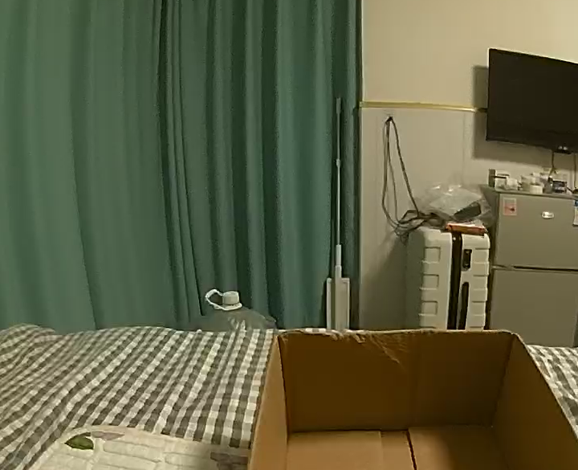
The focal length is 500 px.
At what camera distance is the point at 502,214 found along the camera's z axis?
176.4 cm

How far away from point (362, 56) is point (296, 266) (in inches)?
41.09

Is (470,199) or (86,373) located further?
(470,199)

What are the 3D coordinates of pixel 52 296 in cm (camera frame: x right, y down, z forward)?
(-73.8, 15.3, 140.9)

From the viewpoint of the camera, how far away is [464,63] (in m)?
2.067

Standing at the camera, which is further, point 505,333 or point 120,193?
point 120,193

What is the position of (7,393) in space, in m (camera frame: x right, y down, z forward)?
(-0.345, 0.165, 0.504)

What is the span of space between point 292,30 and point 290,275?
3.902ft

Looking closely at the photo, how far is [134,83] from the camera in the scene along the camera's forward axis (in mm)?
2003

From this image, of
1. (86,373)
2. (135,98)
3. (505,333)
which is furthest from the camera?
(135,98)

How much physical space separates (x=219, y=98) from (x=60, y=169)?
3.290 ft

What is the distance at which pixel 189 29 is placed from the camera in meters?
2.261

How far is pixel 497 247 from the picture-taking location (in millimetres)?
1778

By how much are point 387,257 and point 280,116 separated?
82.0 cm

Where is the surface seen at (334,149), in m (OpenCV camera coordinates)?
(0.203, -0.408, 2.299)

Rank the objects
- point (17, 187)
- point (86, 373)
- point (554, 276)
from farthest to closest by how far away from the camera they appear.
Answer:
1. point (554, 276)
2. point (17, 187)
3. point (86, 373)

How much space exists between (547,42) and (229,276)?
1.906 metres

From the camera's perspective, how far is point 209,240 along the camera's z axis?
2407mm

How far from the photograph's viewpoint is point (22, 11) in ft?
3.996

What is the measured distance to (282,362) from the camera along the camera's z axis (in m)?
0.414

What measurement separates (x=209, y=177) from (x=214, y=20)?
2.567 ft

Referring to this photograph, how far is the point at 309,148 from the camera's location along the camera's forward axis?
228.9 centimetres
